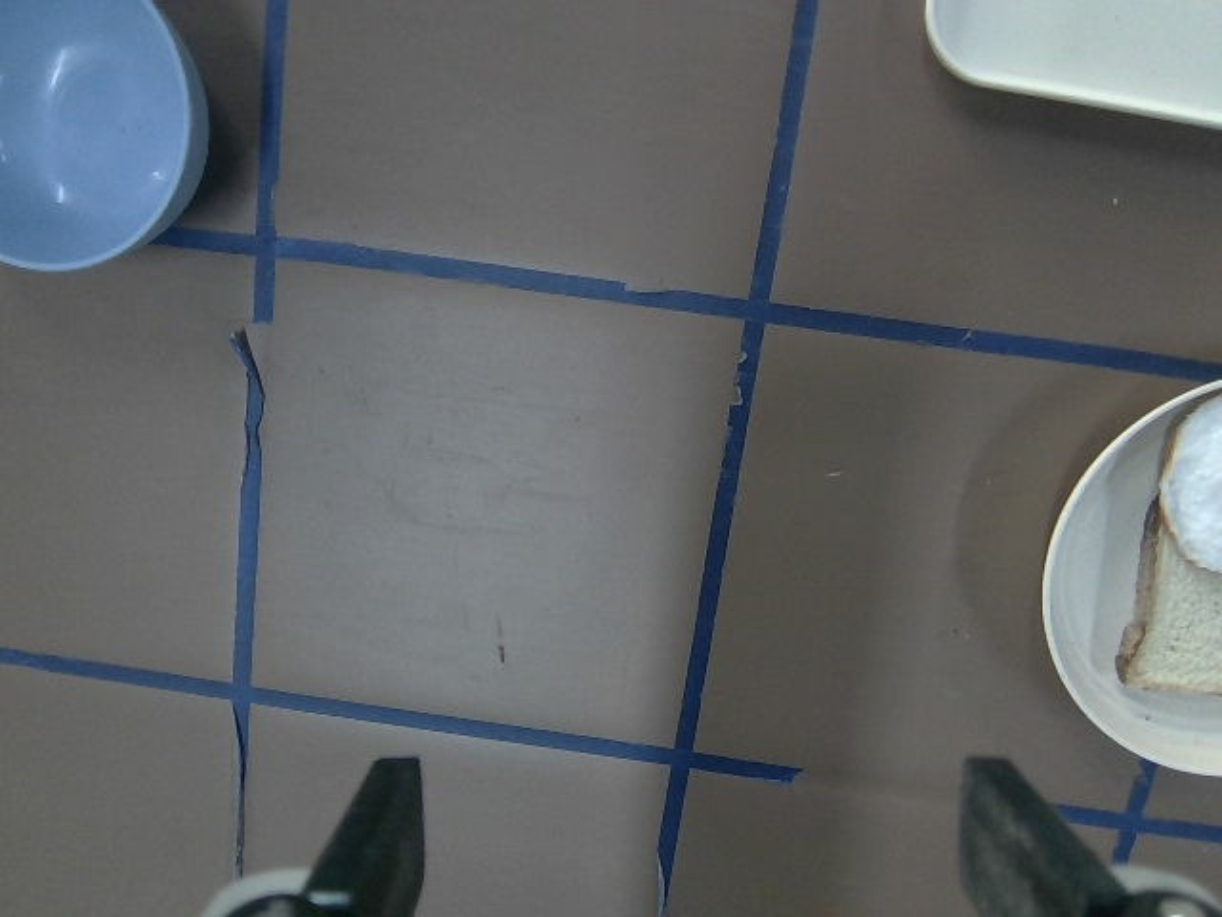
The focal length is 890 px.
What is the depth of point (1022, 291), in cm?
41.5
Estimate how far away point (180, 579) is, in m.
0.47
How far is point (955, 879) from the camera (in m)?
0.48
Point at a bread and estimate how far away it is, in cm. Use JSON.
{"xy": [1173, 639], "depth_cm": 42.7}
